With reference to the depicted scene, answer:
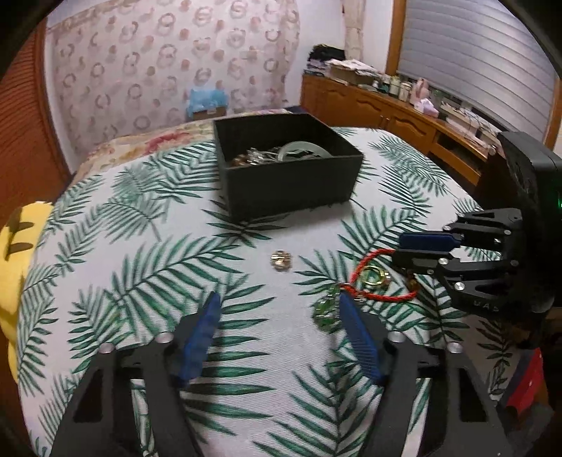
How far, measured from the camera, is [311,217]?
0.668ft

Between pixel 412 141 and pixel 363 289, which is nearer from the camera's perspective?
pixel 363 289

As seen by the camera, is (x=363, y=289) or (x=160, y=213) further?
(x=160, y=213)

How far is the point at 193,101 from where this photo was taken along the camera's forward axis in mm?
1544

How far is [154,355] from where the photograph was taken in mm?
61

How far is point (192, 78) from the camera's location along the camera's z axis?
4.638ft

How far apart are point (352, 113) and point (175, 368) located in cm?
183.9

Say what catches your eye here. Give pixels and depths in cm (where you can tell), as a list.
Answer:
- black box [291, 183]: 17.7 cm
- red cord bracelet [396, 298]
- leaf-print table [147, 246]: 16.8 cm
- pale bangle [305, 146]

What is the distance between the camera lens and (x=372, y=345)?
0.237ft

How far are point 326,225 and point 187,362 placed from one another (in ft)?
0.539

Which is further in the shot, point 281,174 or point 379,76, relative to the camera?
point 379,76

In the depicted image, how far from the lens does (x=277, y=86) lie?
174.8 cm

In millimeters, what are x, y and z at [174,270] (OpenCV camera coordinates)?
(-85, 24, 156)

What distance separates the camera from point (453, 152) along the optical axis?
87.0 centimetres

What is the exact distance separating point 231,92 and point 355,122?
116.0cm

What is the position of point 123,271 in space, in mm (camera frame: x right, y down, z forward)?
(-136, 28, 149)

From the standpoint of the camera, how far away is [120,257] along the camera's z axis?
0.516 ft

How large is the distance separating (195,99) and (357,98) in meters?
1.384
